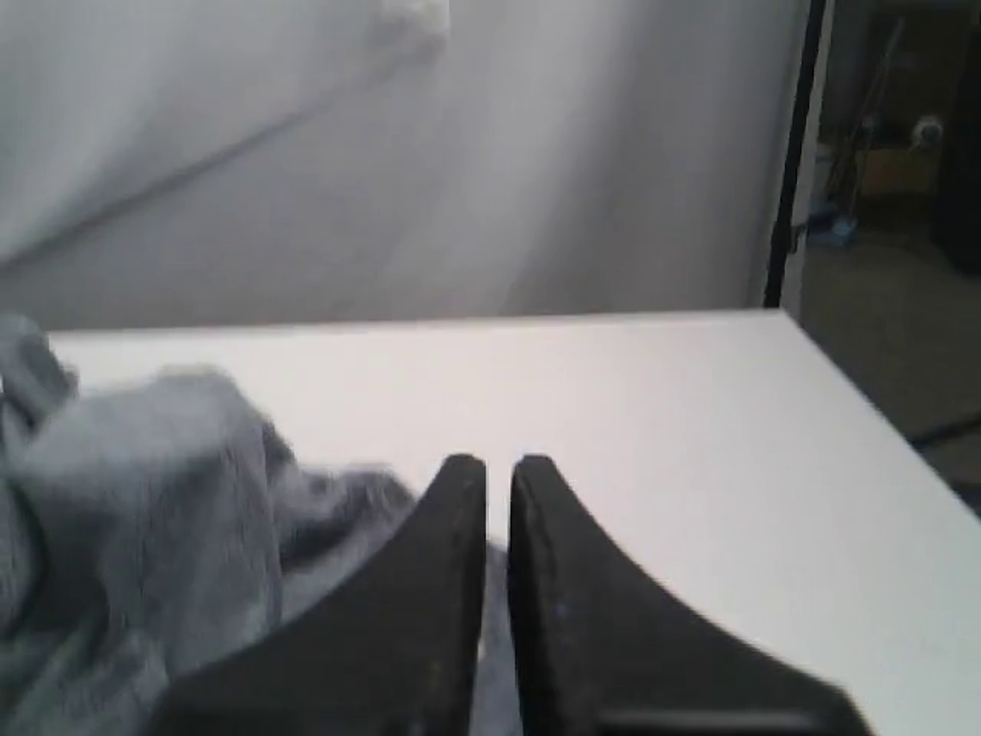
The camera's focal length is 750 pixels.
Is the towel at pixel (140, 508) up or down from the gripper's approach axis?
Go down.

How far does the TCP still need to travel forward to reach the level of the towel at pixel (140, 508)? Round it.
Something like 8 in.

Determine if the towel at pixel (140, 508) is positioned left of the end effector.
Yes

